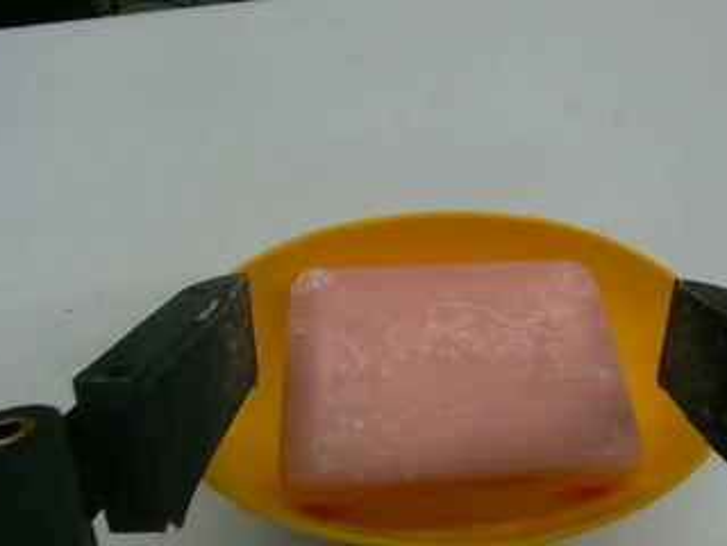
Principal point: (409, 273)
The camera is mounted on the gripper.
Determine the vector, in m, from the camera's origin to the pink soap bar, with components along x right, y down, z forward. (0.010, 0.023, 0.104)
